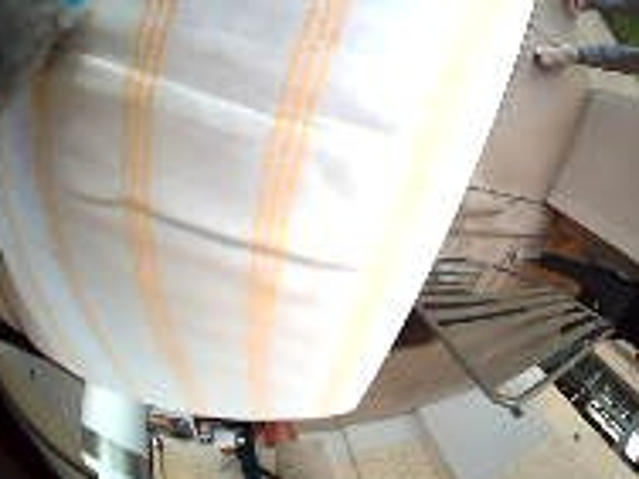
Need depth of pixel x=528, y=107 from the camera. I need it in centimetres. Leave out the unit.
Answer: 77.6
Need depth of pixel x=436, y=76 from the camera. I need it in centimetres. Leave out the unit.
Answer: 8.7
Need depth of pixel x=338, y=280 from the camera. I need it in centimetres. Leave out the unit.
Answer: 15.1
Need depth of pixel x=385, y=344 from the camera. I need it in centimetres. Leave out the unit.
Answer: 20.2
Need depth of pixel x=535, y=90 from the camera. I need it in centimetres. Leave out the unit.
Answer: 72.3
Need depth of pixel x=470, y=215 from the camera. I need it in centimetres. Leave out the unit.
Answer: 111.0
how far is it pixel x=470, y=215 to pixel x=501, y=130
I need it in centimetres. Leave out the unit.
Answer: 45.1
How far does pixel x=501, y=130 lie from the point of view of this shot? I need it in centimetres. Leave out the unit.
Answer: 84.5
